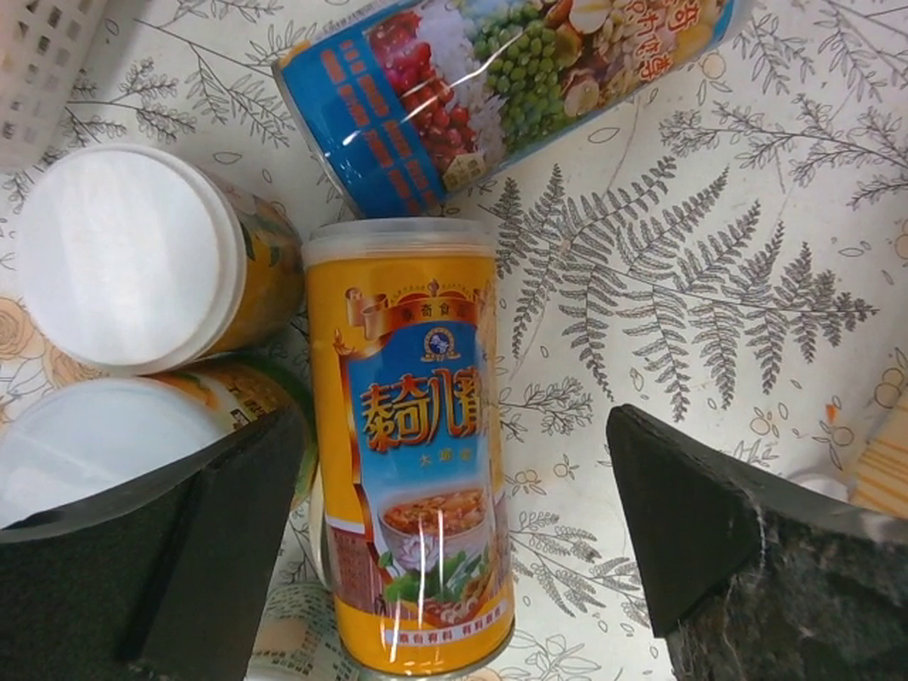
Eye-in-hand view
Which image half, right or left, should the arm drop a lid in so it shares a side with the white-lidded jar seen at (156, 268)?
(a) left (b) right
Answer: a
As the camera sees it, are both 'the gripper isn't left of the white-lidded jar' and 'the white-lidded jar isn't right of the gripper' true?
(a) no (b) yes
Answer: b
